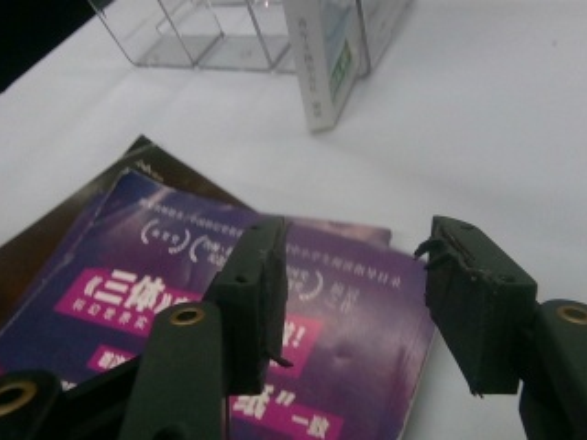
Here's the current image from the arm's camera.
Query: what depth is the surface at <476, 332> at
Result: 73 millimetres
Query: depth check: the surface at <26, 123> vs the surface at <298, 376>, which is farther
Result: The surface at <26, 123>
Query: The surface at <373, 211> is how far from the camera?
Result: 206 millimetres
Query: Looking at this photo, what's the depth of the surface at <310, 283>?
Result: 170 millimetres
Query: What's the z-distance of the surface at <492, 65> from the camera?
Result: 245 millimetres
Query: Is the camera more than 830 millimetres away from the surface at <30, 156>?
Result: No
Query: Compute the norm of the vector from the surface at <492, 65> to the surface at <26, 123>.
Result: 387 millimetres
Query: How far is the surface at <373, 211> located from the surface at <30, 156>?
Result: 292 millimetres
